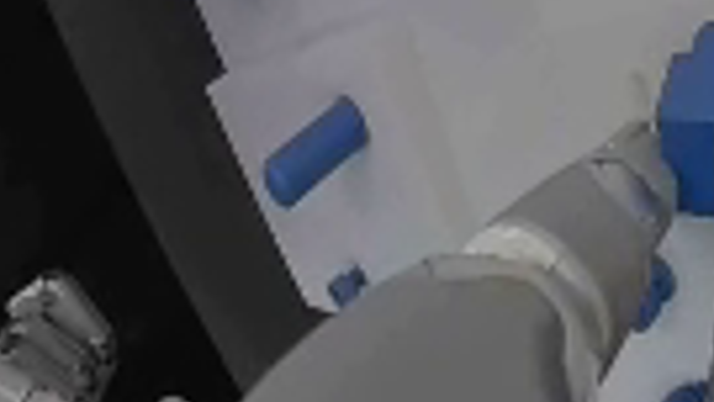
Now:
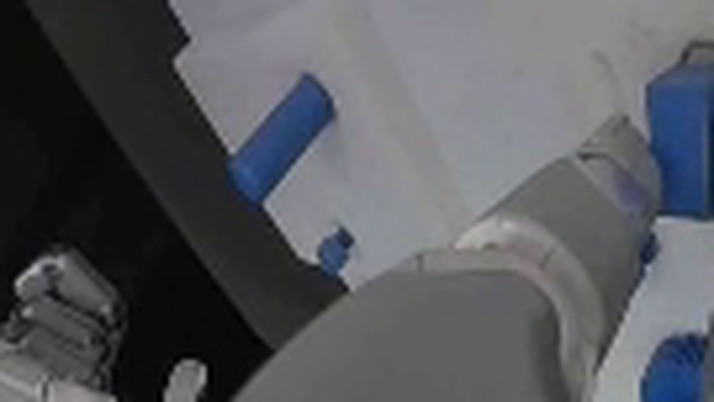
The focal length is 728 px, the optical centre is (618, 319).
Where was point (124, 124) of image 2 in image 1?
[141, 163]
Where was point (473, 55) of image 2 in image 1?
[510, 85]
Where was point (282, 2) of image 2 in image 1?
[326, 30]
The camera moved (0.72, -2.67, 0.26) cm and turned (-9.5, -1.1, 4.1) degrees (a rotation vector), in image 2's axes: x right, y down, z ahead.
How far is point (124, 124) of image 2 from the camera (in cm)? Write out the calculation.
In image 1: (141, 163)
Lens distortion: too large to triangulate
Depth ≈ 41.0 cm
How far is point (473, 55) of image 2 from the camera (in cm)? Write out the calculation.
In image 1: (510, 85)
Lens distortion: too large to triangulate
Depth ≈ 18.6 cm
